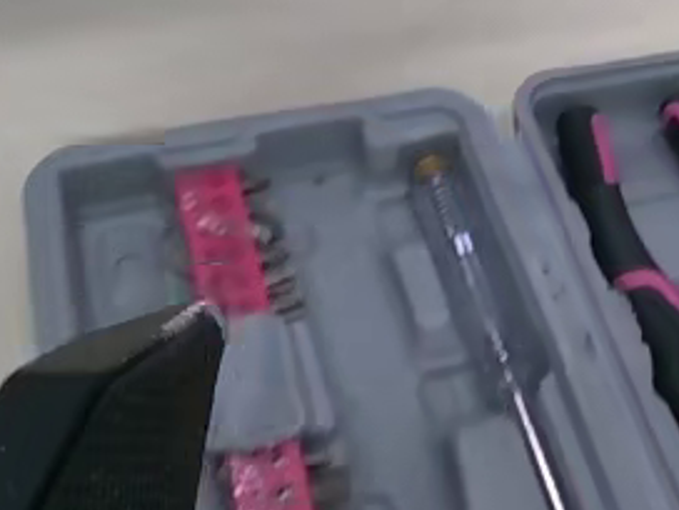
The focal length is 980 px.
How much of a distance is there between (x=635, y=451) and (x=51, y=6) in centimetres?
22.6

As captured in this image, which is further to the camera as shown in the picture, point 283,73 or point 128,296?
point 283,73

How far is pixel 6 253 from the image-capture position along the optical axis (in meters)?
0.271

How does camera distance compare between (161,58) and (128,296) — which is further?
(161,58)

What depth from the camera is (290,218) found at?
0.263m

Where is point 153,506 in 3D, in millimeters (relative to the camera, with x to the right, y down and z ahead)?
(-15, 21, 85)

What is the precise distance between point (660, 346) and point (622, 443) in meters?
0.030

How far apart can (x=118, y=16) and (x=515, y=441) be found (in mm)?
188

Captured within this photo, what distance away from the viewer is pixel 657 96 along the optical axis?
280mm

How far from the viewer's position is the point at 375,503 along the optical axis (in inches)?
8.59

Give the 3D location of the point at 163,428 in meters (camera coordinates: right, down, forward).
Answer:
(-0.015, 0.015, 0.088)

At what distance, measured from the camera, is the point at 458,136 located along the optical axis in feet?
0.870

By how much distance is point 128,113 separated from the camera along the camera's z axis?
0.297 m

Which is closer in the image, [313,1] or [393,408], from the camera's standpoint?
[393,408]

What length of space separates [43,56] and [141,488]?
25.3 centimetres

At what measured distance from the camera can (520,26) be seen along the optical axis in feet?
1.036

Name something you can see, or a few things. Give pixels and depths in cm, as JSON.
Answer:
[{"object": "screwdriver", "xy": [547, 478], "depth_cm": 21.4}]

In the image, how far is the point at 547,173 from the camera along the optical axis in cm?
25.8
